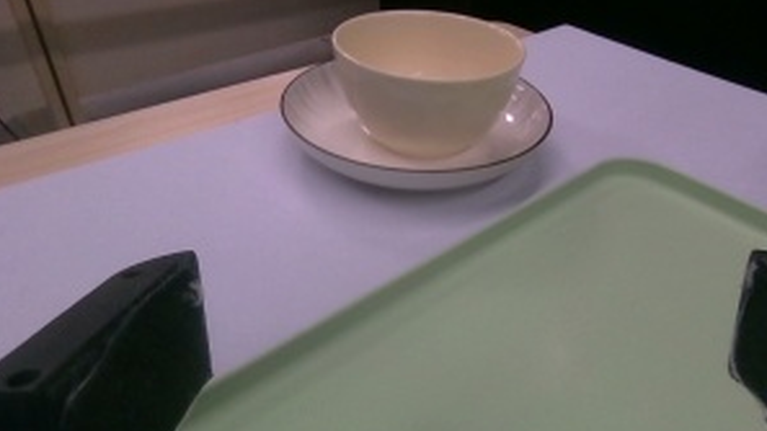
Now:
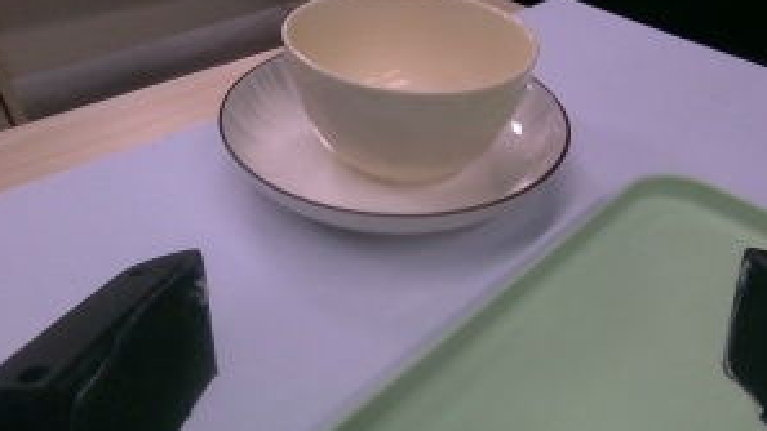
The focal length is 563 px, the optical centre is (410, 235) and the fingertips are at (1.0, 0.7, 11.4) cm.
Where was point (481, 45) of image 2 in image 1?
[481, 50]
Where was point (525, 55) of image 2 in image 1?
[514, 57]
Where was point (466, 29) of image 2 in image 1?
[470, 39]
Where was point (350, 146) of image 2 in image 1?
[381, 125]
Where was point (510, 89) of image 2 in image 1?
[501, 82]
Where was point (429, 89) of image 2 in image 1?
[440, 78]
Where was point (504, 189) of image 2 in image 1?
[497, 158]
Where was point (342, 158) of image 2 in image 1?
[375, 138]
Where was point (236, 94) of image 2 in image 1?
[292, 89]
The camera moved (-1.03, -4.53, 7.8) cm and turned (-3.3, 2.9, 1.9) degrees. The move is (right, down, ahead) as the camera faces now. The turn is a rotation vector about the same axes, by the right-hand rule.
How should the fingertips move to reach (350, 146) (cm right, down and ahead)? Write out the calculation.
In image 1: (381, 125)
Lens distortion: small
Without the rotation = (381, 125) rotated by (3.3, -2.9, -1.9) degrees = (348, 92)
Disparity in y = 92 - 146 = -54 px
Pixels from centre = 92 - 235 = -143 px
Depth = (focal length * move down - pixels from centre * move ahead) / disparity = (563 * (-4.53) - (-143) * 7.8) / (-54) = (-2550.39 - (-1115.4)) / (-54) = -1434.99 / (-54) = 26.6 cm
Right of the camera = (x - centre x) * depth / focal length = (350 - 410) * 26.6 / 563 = -2.8 cm
Down from the camera = (y - centre y) * depth / focal length = (146 - 235) * 26.6 / 563 = -4.2 cm
From the fingertips = (right, down, depth) - fingertips = (-2.8, -4.2, 26.6) - (1.0, 0.7, 11.4) = (-3.8, -4.9, 15.2) cm
Would closing now pinch that exact spot? no
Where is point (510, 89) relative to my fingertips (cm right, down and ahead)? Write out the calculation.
In image 1: (501, 82)
Lens distortion: small
Without the rotation = (501, 82) rotated by (3.3, -2.9, -1.9) degrees = (468, 45)
Disparity in y = 45 - 89 = -44 px
Pixels from centre = 45 - 235 = -190 px
Depth = (focal length * move down - pixels from centre * move ahead) / disparity = (563 * (-4.53) - (-190) * 7.8) / (-44) = (-2550.39 - (-1482)) / (-44) = -1068.39 / (-44) = 24.3 cm
Right of the camera = (x - centre x) * depth / focal length = (510 - 410) * 24.3 / 563 = 4.3 cm
Down from the camera = (y - centre y) * depth / focal length = (89 - 235) * 24.3 / 563 = -6.3 cm
From the fingertips = (right, down, depth) - fingertips = (4.3, -6.3, 24.3) - (1.0, 0.7, 11.4) = (3.3, -7.0, 12.9) cm
Would closing now pinch that exact spot? no
